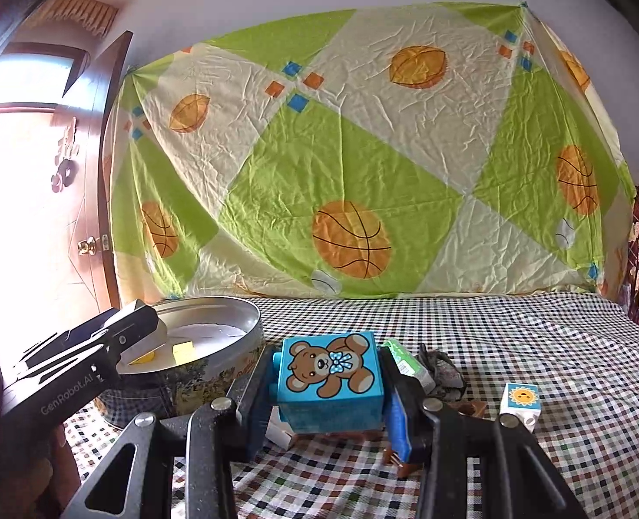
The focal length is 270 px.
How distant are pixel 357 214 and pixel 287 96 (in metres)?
0.311

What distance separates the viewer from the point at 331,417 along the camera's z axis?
84 mm

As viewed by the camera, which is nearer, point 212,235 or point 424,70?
point 424,70

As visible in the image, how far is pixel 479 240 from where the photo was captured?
460 mm

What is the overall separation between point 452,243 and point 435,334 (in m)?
0.207

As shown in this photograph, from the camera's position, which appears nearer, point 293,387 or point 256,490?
point 293,387

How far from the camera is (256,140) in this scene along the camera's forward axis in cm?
53.8

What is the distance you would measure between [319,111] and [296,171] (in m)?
0.140

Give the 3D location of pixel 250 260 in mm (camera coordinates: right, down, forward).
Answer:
(-160, 1, 611)

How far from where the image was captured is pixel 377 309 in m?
0.489

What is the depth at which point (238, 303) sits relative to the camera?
388 millimetres

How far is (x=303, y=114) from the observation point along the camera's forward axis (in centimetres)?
50.6

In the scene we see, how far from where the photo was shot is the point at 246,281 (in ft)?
2.041

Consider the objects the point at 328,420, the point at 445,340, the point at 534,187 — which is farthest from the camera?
the point at 534,187

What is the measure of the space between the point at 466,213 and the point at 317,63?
454 millimetres

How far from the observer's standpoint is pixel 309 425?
8.8cm

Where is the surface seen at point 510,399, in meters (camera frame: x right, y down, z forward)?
(0.150, 0.106, 0.148)

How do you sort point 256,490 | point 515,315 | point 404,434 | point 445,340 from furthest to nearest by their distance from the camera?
point 515,315 → point 445,340 → point 256,490 → point 404,434

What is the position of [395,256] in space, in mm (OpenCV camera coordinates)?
(148, -7, 510)

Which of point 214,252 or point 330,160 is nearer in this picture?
point 330,160

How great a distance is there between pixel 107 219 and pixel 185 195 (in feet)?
1.225

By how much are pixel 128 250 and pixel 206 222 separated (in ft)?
1.080

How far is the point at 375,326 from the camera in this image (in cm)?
41.2
